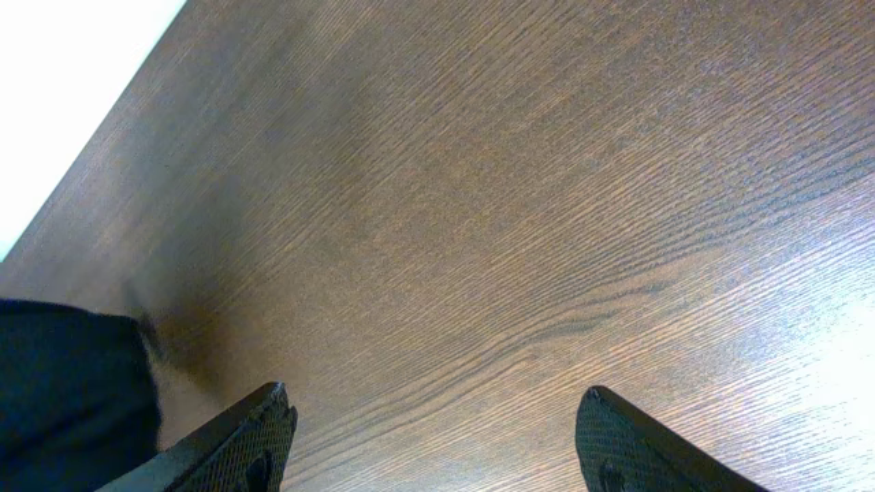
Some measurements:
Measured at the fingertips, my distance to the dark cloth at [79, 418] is 0.389 meters.
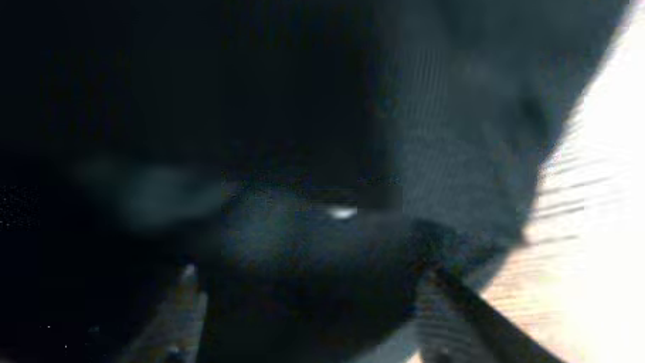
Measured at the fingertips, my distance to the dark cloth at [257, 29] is 0.090 meters.
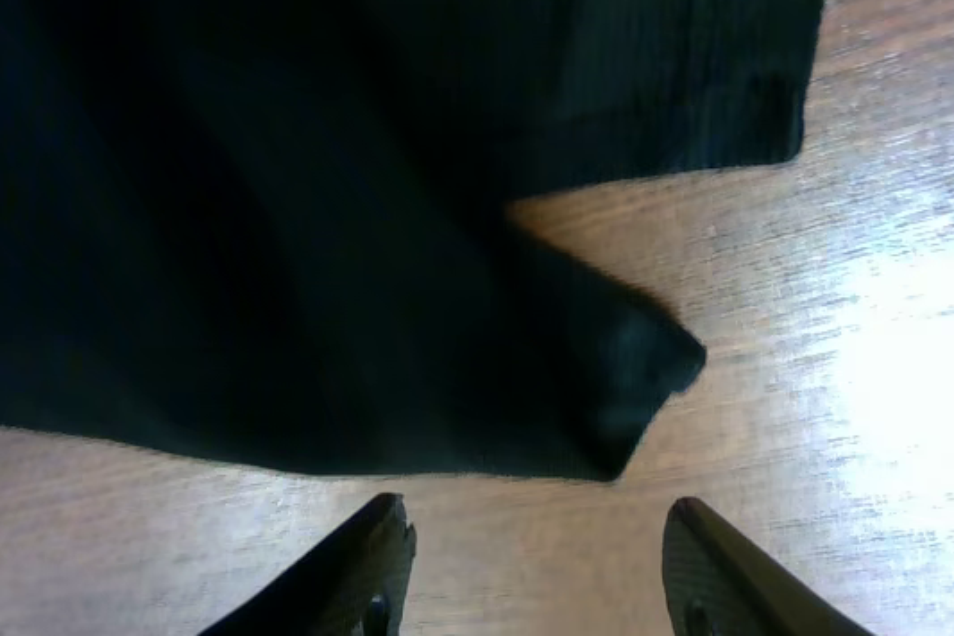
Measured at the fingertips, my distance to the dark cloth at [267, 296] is 0.061 meters.
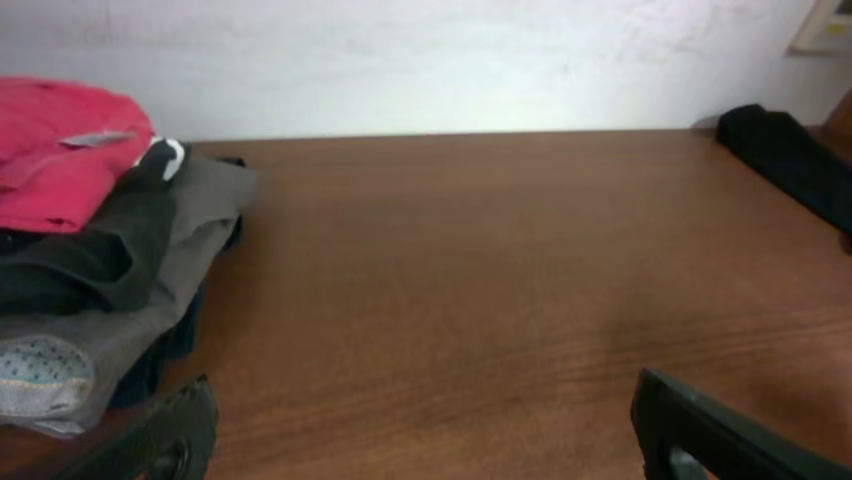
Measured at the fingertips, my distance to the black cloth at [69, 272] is 0.231 meters.
